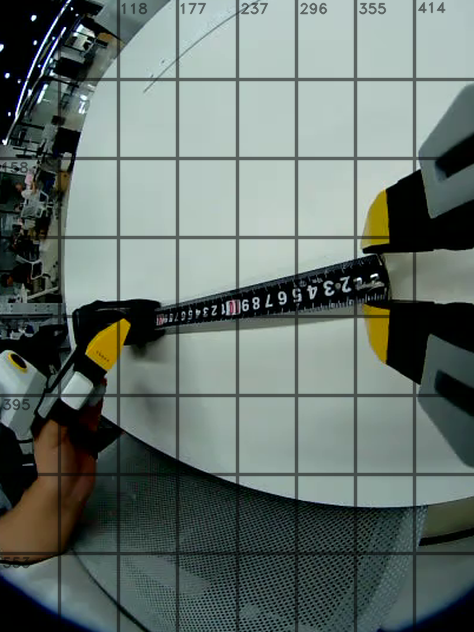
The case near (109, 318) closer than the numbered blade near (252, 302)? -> no
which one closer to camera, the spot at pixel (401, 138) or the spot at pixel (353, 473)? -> the spot at pixel (401, 138)
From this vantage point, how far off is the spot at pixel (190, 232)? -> around 8.7 inches
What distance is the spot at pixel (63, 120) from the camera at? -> around 120.7 inches
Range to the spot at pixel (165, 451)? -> around 11.4 inches
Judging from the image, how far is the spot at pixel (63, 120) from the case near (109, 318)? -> around 239.4 inches
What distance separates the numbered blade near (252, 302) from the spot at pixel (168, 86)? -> around 14.0 inches
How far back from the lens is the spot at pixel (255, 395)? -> around 7.5 inches
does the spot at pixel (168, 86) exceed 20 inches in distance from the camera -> no
